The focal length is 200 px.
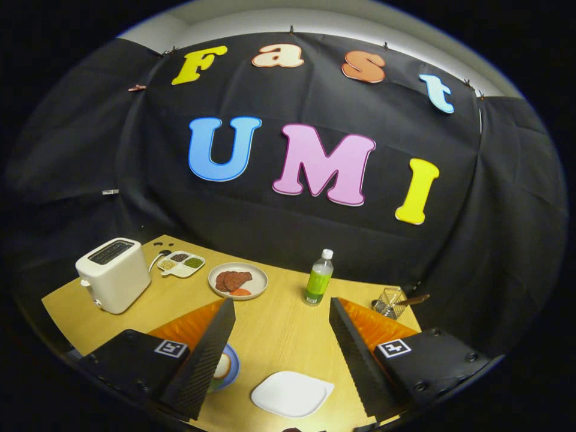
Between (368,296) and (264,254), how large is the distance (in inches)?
18.55

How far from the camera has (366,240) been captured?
75.1 centimetres

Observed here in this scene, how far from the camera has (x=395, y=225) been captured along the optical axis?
71.8 centimetres

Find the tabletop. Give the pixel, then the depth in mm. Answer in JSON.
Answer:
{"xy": [281, 330], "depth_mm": 424}

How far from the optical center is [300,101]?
63.2 cm

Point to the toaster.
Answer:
(113, 274)

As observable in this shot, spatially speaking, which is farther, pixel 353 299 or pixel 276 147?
pixel 276 147

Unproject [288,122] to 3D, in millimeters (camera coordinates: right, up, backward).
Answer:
(4, 403, -665)

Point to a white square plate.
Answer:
[291,393]

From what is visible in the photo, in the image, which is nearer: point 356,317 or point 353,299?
point 356,317

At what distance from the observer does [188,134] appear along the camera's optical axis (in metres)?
0.73

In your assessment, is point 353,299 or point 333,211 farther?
point 333,211

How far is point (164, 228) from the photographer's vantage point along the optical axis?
2.985ft

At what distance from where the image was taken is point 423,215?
69.3 cm

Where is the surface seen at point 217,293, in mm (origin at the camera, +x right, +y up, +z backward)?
(-219, -275, -539)

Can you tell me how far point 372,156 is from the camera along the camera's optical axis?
25.94 inches

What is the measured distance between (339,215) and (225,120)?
0.64m

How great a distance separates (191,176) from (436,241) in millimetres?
1167

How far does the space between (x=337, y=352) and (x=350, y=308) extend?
15.26 inches

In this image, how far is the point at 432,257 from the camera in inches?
29.06
